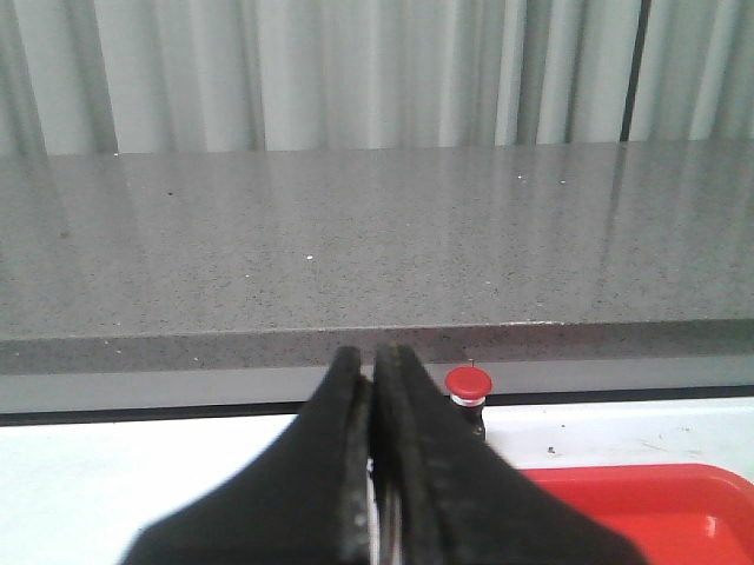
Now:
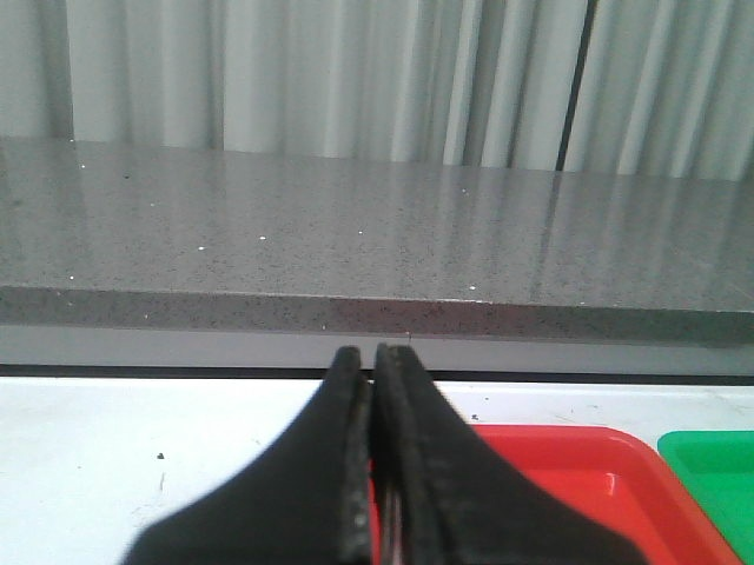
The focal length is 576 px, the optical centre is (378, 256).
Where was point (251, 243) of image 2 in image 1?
[298, 264]
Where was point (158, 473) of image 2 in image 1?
hidden
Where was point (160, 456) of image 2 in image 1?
hidden
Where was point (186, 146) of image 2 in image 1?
[228, 150]
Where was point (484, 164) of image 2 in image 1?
[541, 141]
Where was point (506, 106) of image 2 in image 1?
[560, 76]
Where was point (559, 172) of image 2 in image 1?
[624, 143]
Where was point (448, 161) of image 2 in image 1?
[500, 142]
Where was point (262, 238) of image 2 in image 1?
[309, 257]
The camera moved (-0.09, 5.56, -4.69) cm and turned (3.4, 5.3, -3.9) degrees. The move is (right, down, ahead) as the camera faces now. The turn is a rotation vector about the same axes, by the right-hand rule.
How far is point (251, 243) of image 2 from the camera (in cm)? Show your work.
Same point in image 1: (298, 264)
Lens distortion: small
Corrected for the turn = (298, 264) rotated by (-3.4, -5.3, 3.9) degrees = (241, 291)
Shift in y = 291 - 243 = 48 px
Pixels from centre = 291 - 256 = 35 px
Depth = (focal length × move down - pixels from centre × move ahead) / shift = (576 × 5.56 - 35 × (-4.69)) / 48 = (3202.56 - (-164.15)) / 48 = 3366.71 / 48 = 70.1 cm
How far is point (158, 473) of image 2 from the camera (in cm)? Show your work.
Same point in image 1: hidden, so can't triangulate
Depth by eye ≈ 46.6 cm
